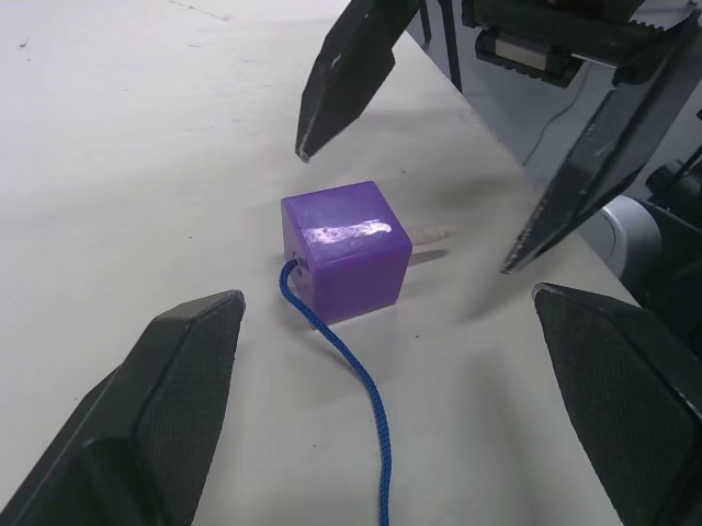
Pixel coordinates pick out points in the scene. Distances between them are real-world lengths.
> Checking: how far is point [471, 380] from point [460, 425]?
~14 millimetres
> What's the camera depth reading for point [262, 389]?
~118 millimetres
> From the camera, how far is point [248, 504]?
~100 millimetres
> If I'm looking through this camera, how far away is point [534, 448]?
~110 millimetres
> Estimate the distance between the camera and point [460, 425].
~115 millimetres
